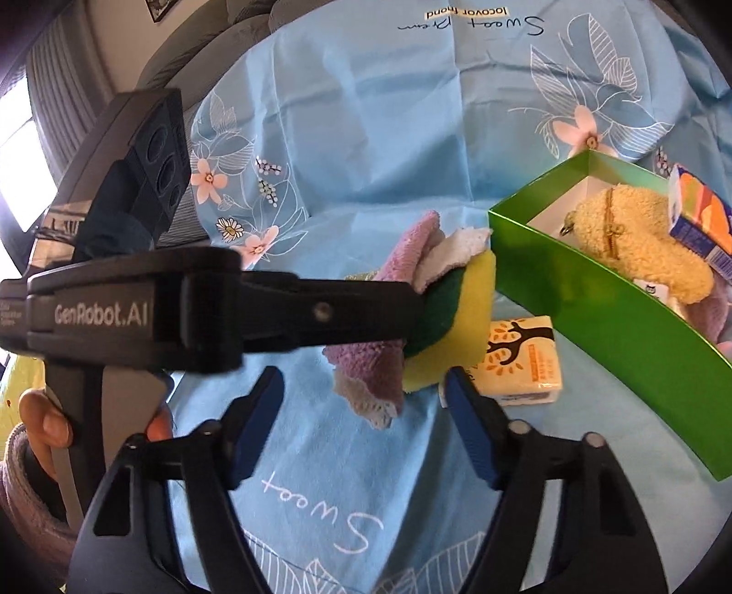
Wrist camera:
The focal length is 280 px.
Please report the distance between the lens and the sponge at [462, 320].
A) 20 centimetres
B) 8 centimetres
C) 12 centimetres
D) 32 centimetres
C
As seen in the photo, which lies farther from the camera: the green box at [608, 311] or the spot at [524, 280]?
A) the spot at [524, 280]
B) the green box at [608, 311]
A
Estimate the camera's range to the spot at [428, 120].
A) 26 centimetres
B) 50 centimetres
A
From where the camera is, is the spot at [481, 267] the more distant one compared to the spot at [349, 114]?
A) No
B) Yes
A
how far between the green box at [608, 311] and the sponge at [462, 320]
A) 32 centimetres
B) 9 centimetres
C) 17 centimetres
B
how far is the spot at [594, 365] from the spot at [524, 280] in real life
A) 12 centimetres
B) 8 centimetres
B
Which is farther from the spot the photo was taken from, the spot at [376, 323] or the spot at [594, 365]?
A) the spot at [594, 365]
B) the spot at [376, 323]
A
